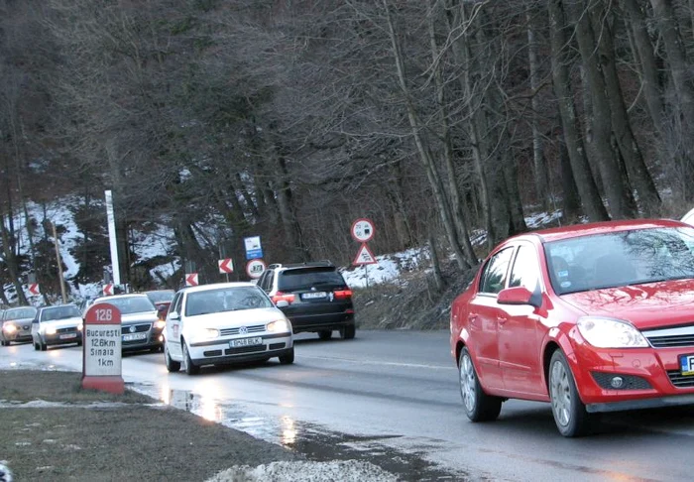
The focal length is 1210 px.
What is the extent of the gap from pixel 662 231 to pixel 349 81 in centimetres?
2328

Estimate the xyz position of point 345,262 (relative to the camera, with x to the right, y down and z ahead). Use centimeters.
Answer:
(-6, 91, 5191)

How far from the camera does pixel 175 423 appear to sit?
1222cm

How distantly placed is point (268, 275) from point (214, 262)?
94.4 ft

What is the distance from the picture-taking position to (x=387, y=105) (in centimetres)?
3209

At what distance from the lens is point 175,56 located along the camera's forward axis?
50.6m

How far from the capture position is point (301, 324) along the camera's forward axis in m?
29.0

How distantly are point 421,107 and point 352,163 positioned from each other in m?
7.60

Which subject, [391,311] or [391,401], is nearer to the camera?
[391,401]

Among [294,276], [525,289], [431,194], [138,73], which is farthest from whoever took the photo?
[138,73]

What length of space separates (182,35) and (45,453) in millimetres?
41485

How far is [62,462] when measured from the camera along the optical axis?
363 inches

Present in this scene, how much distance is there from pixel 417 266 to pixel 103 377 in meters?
24.3

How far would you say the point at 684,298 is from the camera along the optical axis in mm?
8938

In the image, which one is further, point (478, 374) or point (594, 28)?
point (594, 28)

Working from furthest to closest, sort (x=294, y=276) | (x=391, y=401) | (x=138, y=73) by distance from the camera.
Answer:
(x=138, y=73) → (x=294, y=276) → (x=391, y=401)

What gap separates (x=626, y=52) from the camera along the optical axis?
44031 mm

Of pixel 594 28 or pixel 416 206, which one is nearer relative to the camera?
pixel 594 28

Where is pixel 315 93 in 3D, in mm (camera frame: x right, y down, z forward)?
(-887, -4182, 34438)

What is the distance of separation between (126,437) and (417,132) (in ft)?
69.4

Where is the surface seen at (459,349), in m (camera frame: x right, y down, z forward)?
(1.09, 1.05, 11.72)

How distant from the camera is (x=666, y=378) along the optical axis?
860 cm

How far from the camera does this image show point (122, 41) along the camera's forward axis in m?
52.2
